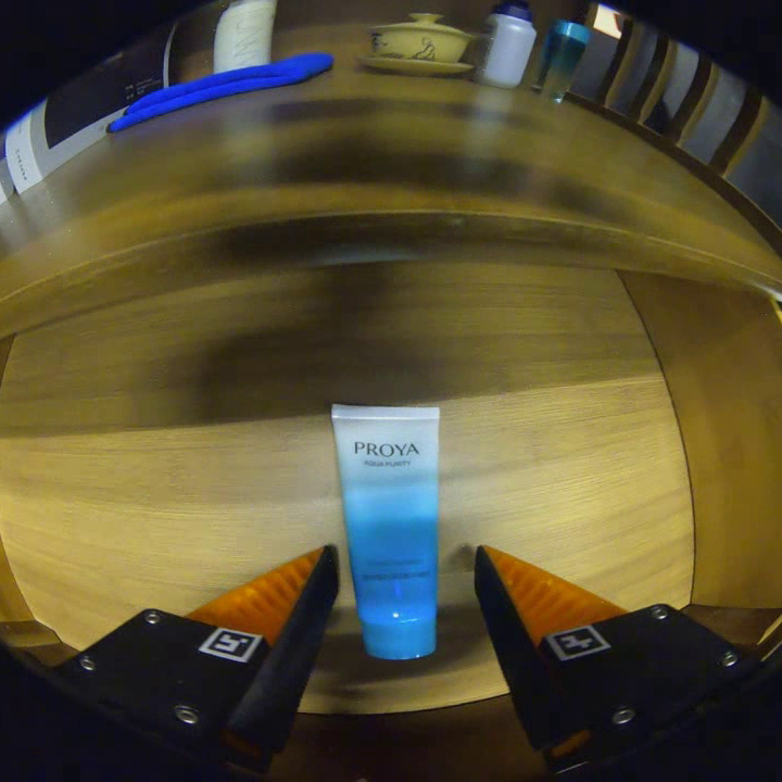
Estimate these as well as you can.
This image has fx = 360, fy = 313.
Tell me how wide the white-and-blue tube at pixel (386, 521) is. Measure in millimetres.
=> 37 millimetres
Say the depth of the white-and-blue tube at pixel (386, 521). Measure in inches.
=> 5.3 inches
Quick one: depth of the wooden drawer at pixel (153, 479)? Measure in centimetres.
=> 13.5 centimetres
